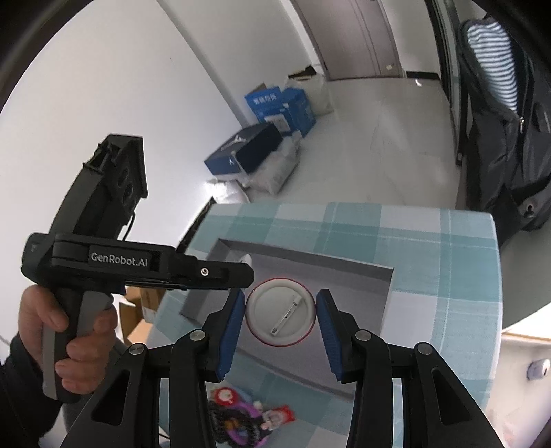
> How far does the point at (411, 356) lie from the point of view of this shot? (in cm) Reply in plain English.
It's roughly 6.4 cm from the lens.
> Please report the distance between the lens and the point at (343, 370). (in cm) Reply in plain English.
About 6.3 cm.
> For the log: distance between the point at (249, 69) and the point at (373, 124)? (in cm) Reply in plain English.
Approximately 90.0 cm.
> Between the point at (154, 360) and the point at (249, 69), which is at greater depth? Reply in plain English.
The point at (249, 69).
